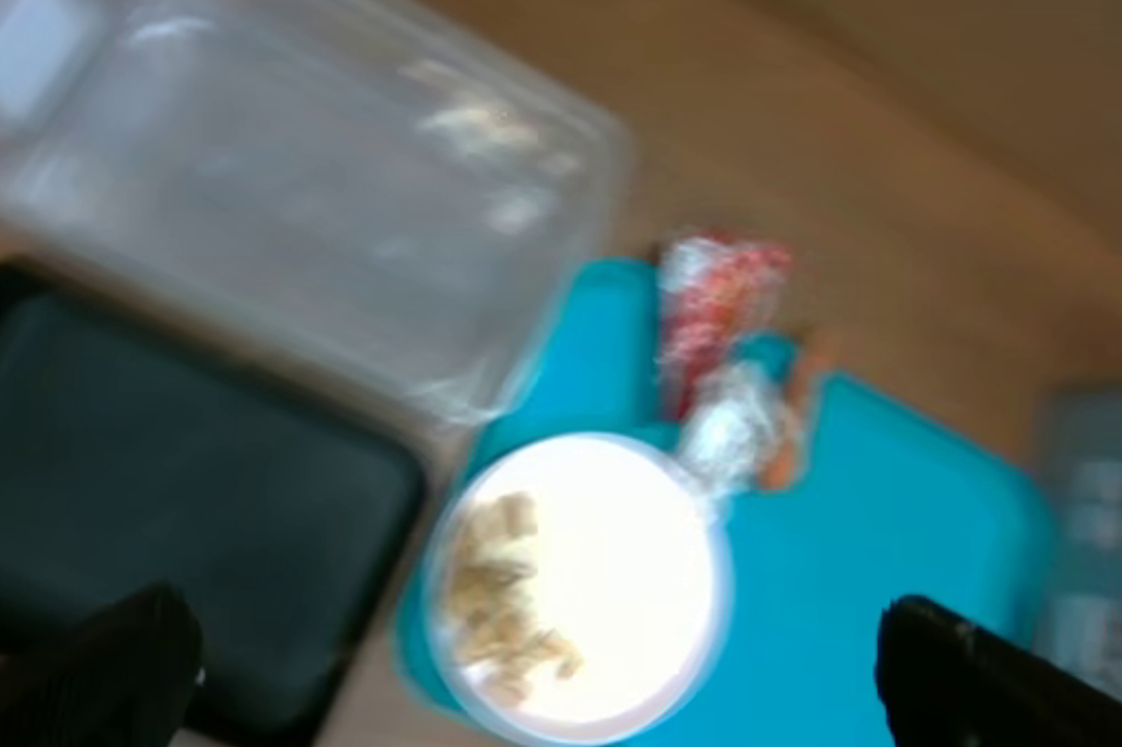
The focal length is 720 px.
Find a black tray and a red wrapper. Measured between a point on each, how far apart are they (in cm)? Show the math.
Black tray: at (89, 463), depth ~ 40.2 cm
Red wrapper: at (721, 267), depth ~ 47.4 cm
Difference in the image plane ~ 39.4 cm
Depth difference = 47.4 - 40.2 = 7.2 cm
Distance = sqrt(difference in the image plane**2 + depth difference**2) = sqrt(39.4**2 + 7.2**2) = 40.1 cm
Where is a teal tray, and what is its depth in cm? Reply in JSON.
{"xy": [913, 518], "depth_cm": 52.8}
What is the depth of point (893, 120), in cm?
57.9
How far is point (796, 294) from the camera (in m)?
0.533
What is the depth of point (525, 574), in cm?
43.8
